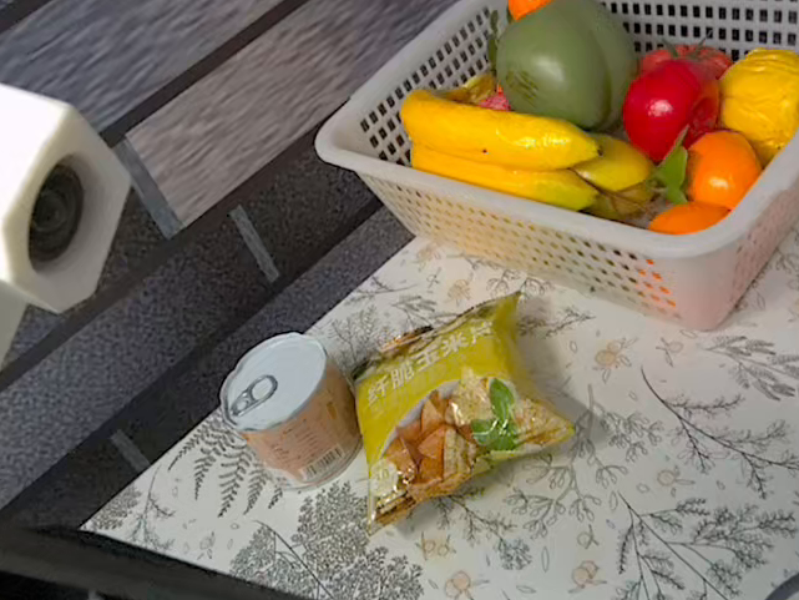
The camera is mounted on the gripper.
Exceeds 14 cm in width: the can at pixel column 292, row 407? (Y/N) -> N.
Give me the range from the camera to the snack bag at pixel column 450, row 413. Roughly is fine. -> Approx. 49 cm.
